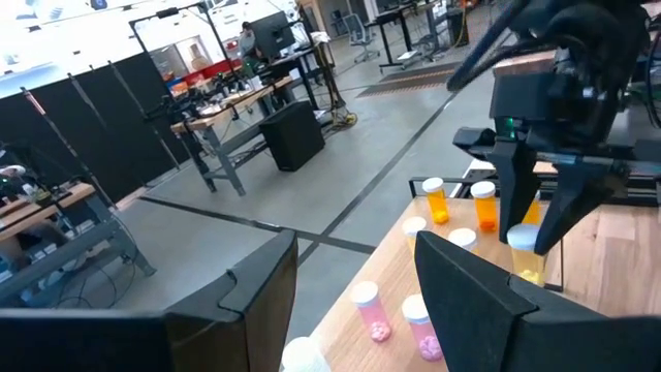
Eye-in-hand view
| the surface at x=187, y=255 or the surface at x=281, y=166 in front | surface at x=187, y=255 |
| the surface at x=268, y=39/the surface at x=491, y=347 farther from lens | surface at x=268, y=39 |
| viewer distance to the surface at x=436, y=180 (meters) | 0.44 |
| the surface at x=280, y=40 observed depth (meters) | 3.70 |
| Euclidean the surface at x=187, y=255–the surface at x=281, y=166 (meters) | 1.35 |
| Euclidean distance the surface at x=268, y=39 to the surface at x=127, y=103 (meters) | 2.09 |
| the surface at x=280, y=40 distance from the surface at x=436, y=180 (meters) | 3.71 |
